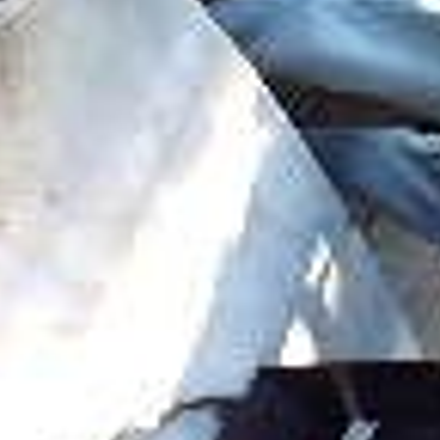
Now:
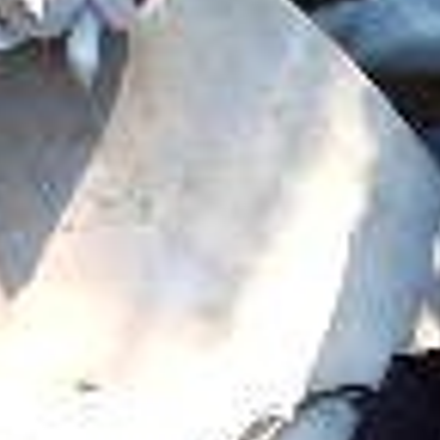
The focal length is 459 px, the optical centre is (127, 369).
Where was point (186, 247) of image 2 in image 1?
[45, 264]
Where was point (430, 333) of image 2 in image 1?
[301, 346]
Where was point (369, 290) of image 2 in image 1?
[240, 303]
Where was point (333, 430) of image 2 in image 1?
[195, 438]
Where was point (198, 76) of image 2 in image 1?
[71, 76]
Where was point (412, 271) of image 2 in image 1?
[287, 285]
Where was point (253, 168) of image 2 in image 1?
[123, 180]
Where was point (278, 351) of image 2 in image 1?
[140, 366]
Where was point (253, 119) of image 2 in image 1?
[126, 127]
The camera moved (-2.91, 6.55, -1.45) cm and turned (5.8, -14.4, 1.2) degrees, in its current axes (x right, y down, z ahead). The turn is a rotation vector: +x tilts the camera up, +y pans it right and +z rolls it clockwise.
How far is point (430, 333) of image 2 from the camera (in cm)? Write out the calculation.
Same point in image 1: (301, 346)
Lens distortion: too large to triangulate
Depth: about 58.2 cm
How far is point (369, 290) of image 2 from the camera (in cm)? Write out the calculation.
Same point in image 1: (240, 303)
Lens distortion: too large to triangulate
Depth: about 51.8 cm
